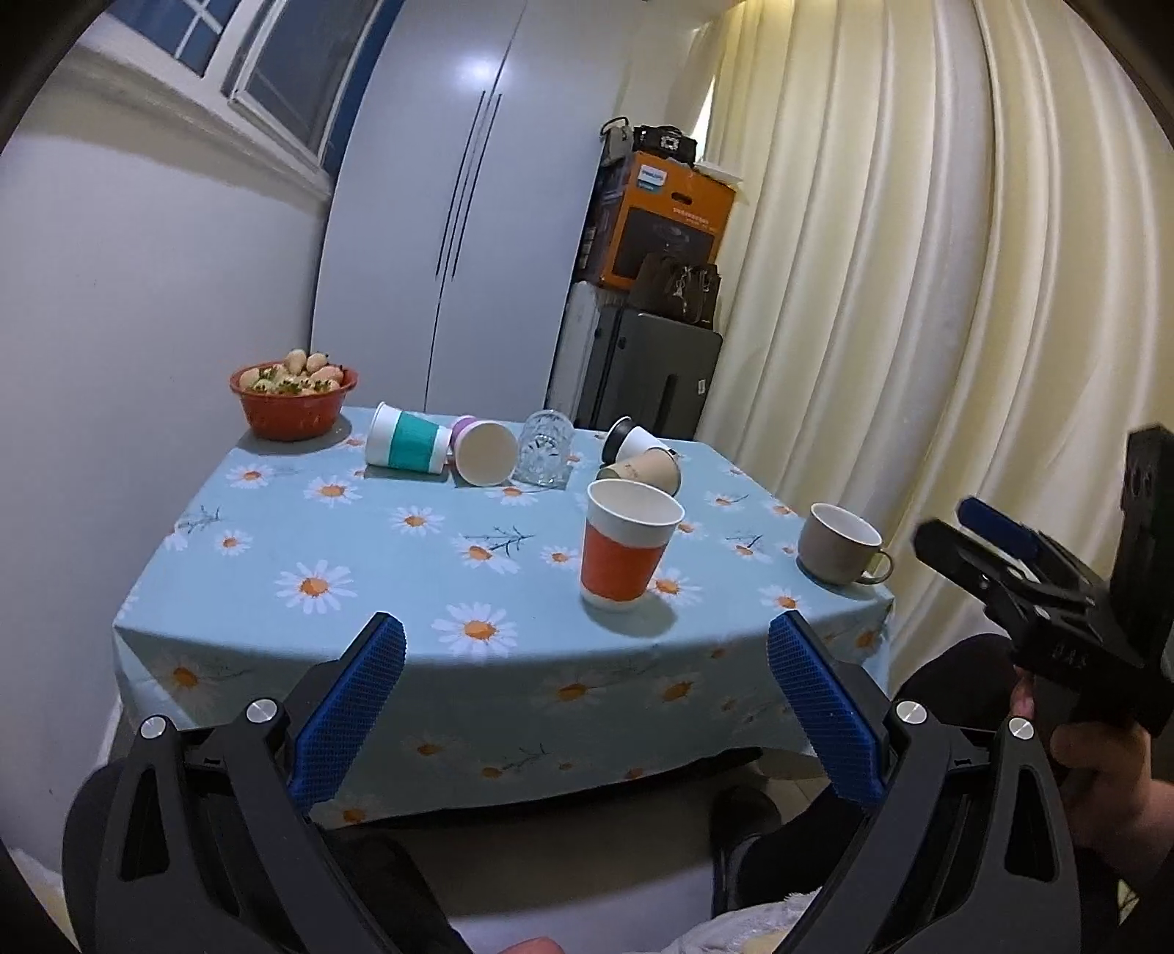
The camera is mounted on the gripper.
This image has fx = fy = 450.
Question: In the real world, how wide is the teal-banded cup @ (x=405, y=442), in centimetres?
Answer: Roughly 6.2 cm.

Question: Estimate the distance between the camera and the orange food bowl @ (x=275, y=415). Answer in centimetres.
Answer: Roughly 45.1 cm.

Question: In this picture, how far from the camera is the teal-banded cup @ (x=405, y=442), in centimetres?
Answer: Roughly 46.9 cm.

